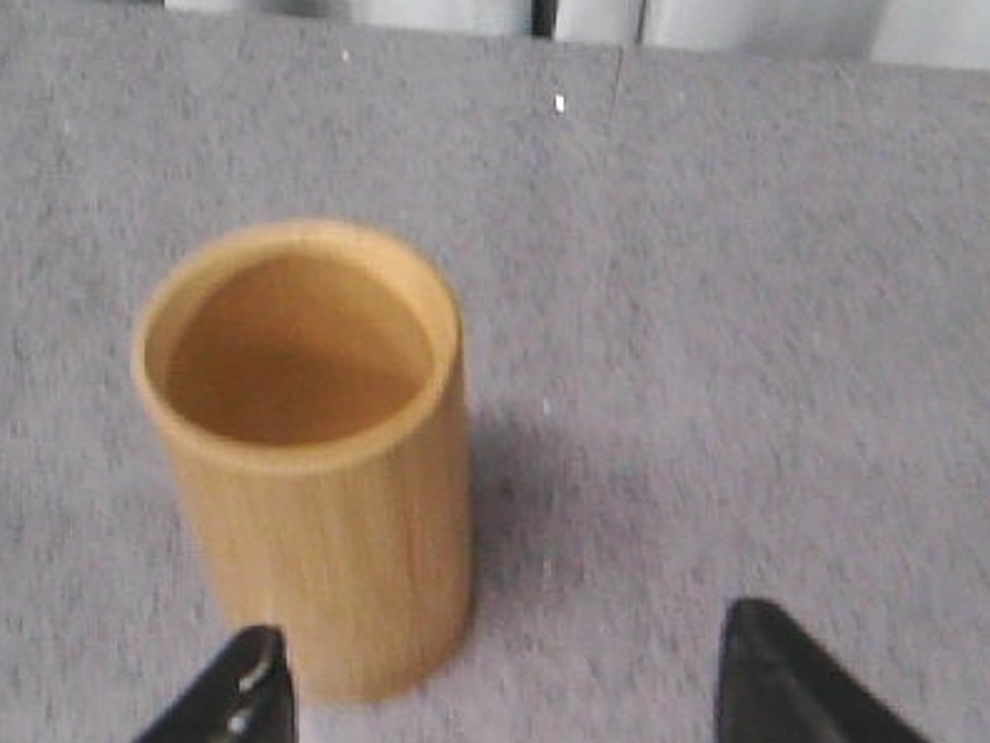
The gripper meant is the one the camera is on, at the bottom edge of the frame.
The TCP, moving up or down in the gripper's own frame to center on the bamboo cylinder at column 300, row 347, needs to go 0.044 m down.
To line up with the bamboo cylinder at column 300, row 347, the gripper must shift left.
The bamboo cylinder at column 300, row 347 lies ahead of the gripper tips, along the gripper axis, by 0.225 m.
